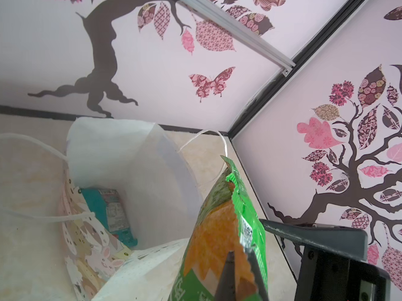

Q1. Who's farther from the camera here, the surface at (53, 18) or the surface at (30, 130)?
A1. surface at (30, 130)

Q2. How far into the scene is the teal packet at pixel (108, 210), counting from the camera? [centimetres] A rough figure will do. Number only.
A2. 51

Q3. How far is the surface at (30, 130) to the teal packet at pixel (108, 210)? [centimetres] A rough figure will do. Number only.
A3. 26

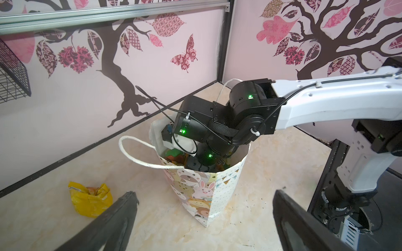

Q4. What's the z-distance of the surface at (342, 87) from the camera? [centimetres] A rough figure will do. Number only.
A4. 19

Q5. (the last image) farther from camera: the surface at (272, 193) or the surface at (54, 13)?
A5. surface at (272, 193)

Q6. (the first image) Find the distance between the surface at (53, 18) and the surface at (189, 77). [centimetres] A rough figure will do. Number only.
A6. 35

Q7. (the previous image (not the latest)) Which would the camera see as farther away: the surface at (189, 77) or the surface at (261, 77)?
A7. surface at (261, 77)

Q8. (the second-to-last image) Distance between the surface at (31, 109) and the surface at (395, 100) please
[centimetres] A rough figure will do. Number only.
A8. 103

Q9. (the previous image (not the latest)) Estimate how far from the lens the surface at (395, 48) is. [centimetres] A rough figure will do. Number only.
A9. 53

